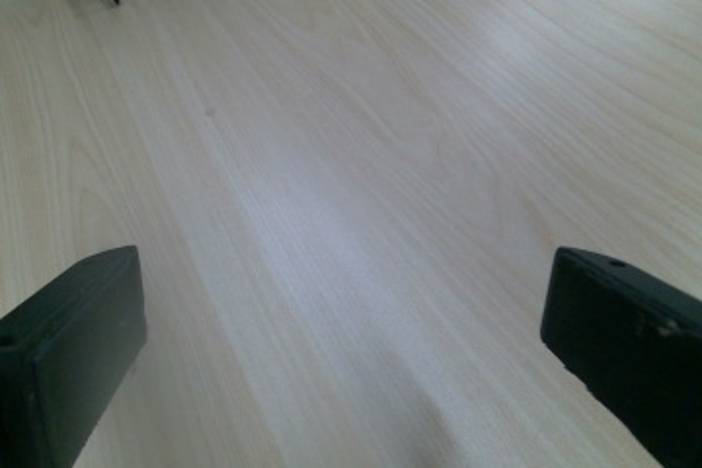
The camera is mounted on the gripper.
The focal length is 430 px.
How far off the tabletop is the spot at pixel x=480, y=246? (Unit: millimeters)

It's 0 mm up.

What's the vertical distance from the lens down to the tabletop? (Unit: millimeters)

The camera is at 170 mm.

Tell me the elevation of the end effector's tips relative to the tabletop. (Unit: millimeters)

The tips are 71 mm up.

